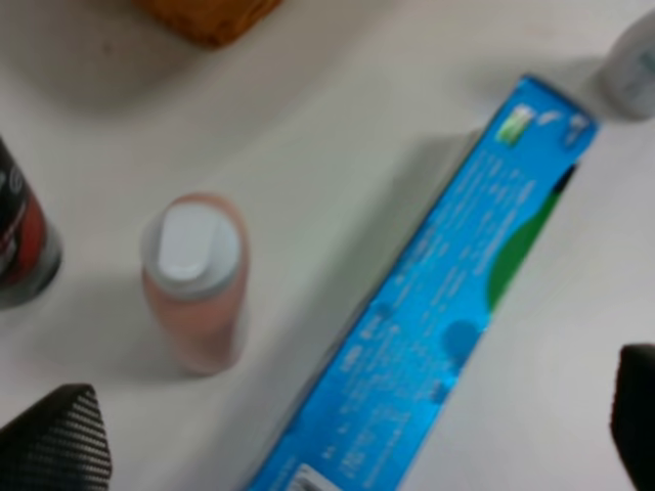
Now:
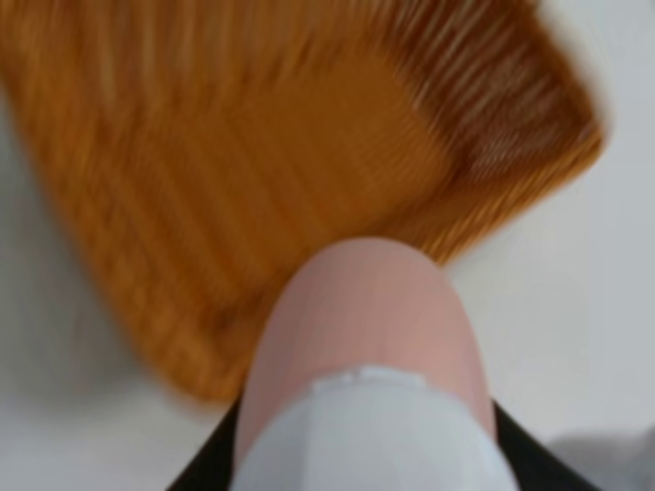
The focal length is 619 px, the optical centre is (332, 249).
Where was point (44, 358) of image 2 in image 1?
[140, 82]
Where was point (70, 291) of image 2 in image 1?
[142, 23]
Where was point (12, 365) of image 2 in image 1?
[115, 92]
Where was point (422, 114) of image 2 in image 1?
out of view
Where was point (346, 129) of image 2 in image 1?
out of view
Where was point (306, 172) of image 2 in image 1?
out of view
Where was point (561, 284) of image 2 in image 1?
out of view
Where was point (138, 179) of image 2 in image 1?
out of view
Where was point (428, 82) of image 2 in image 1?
out of view
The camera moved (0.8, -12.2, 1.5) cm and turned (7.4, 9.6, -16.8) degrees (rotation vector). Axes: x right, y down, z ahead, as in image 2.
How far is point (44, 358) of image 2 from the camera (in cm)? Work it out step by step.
Match in image 1: (140, 82)
Lens distortion: small
Corrected for the turn = (140, 82) rotated by (-7.4, -9.6, 16.8) degrees = (77, 92)
Disparity in y = 92 − 358 = -266 px
Pixels from centre = 92 − 249 = -157 px
Depth = (focal length × move down − pixels from centre × move ahead) / disparity = (619 × (-12.2) − (-157) × 1.5) / (-266) = (-7551.8 − (-235.5)) / (-266) = -7316.3 / (-266) = 27.5 cm
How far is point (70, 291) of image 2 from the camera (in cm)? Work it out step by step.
Match in image 1: (142, 23)
Lens distortion: small
Corrected for the turn = (142, 23) rotated by (-7.4, -9.6, 16.8) degrees = (99, 39)
Disparity in y = 39 − 291 = -252 px
Pixels from centre = 39 − 249 = -210 px
Depth = (focal length × move down − pixels from centre × move ahead) / disparity = (619 × (-12.2) − (-210) × 1.5) / (-252) = (-7551.8 − (-315)) / (-252) = -7236.8 / (-252) = 28.7 cm
